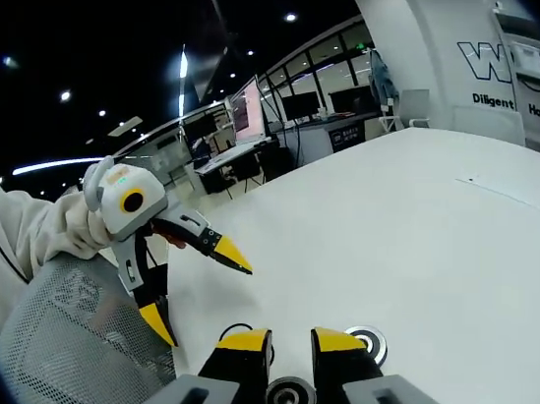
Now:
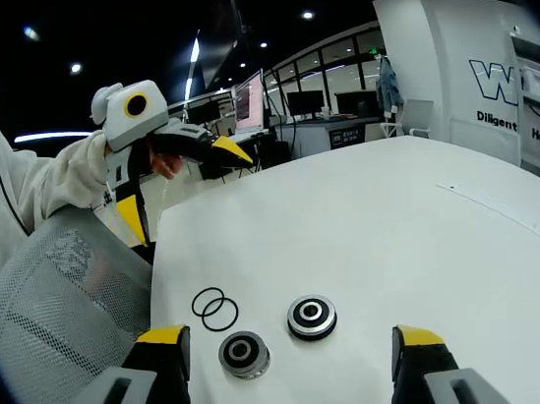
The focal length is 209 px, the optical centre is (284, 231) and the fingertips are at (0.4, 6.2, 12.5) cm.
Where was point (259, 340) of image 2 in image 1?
[307, 386]
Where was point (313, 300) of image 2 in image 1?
[361, 332]
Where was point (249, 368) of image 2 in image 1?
out of view
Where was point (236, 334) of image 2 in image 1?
[279, 381]
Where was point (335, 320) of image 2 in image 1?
[386, 352]
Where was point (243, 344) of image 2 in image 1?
[289, 392]
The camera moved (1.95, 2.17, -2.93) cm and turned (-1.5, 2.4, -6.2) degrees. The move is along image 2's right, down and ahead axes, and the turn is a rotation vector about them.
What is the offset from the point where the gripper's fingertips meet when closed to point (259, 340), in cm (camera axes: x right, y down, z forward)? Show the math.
In image 1: (307, 386)
Lens distortion: too large to triangulate
Depth ≈ 15.5 cm
Right of the camera ≈ -2.1 cm
Down from the camera ≈ 9.0 cm
From the fingertips = (right, down, depth) − fingertips = (-2.1, 9.0, 15.5) − (0.4, 6.2, 12.5) = (-2.5, 2.8, 3.0) cm
Between the fingers? no
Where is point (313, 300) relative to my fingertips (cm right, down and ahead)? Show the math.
In image 1: (361, 332)
Lens distortion: too large to triangulate
Depth ≈ 18.0 cm
Right of the camera ≈ 2.6 cm
Down from the camera ≈ 6.2 cm
From the fingertips = (right, down, depth) − fingertips = (2.6, 6.2, 18.0) − (0.4, 6.2, 12.5) = (2.2, 0.0, 5.5) cm
Between the fingers? no
